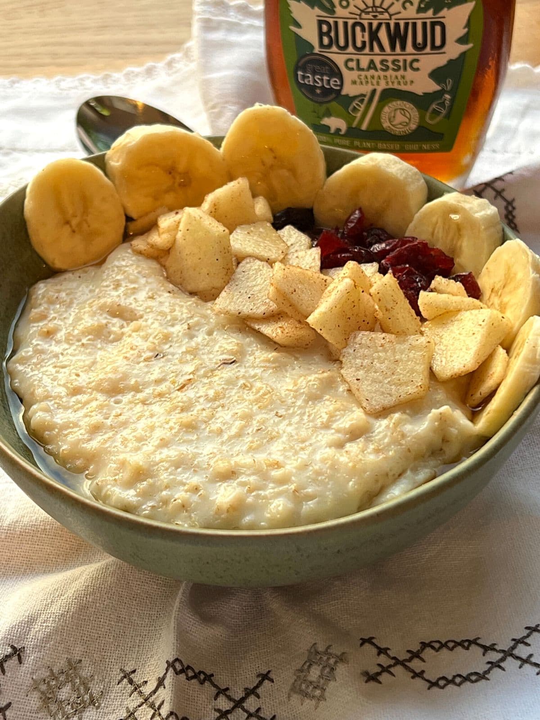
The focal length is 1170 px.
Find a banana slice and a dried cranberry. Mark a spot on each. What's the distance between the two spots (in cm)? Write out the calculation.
Banana slice: pixel (163, 168), depth ≈ 33.7 cm
Dried cranberry: pixel (420, 260), depth ≈ 31.8 cm
Difference in the image plane ≈ 7.7 cm
Depth difference = 33.7 − 31.8 = 1.9 cm
Total distance = √(difference in the image plane² + depth difference²) = √(7.7² + 1.9²) = 7.9 cm
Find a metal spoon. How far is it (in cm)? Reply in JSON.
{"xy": [115, 119], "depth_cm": 40.9}
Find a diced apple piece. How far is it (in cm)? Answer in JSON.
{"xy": [387, 369], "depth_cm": 27.9}
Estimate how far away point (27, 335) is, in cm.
30.7
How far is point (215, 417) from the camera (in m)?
0.28
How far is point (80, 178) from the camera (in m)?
0.33
